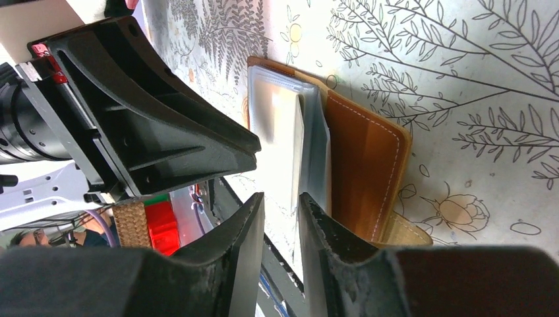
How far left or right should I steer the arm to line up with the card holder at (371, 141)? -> Maybe 45 mm right.
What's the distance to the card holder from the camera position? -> Roughly 142 mm from the viewpoint.
